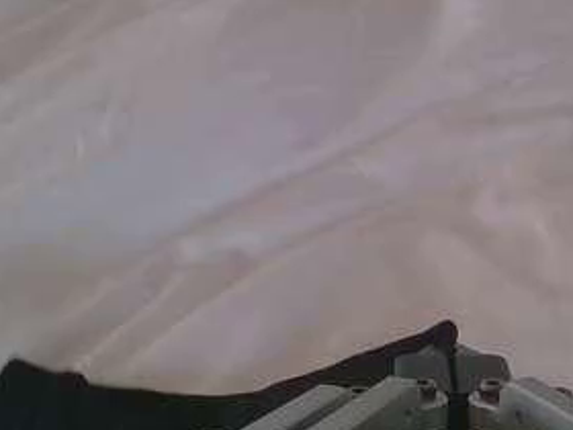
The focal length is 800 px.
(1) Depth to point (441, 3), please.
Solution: 505 mm
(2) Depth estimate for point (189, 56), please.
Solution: 501 mm
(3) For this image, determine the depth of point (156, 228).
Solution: 380 mm
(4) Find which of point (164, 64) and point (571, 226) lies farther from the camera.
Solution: Point (164, 64)
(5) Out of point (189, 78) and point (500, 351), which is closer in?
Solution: Point (500, 351)
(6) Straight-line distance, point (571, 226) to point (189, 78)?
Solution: 253 mm
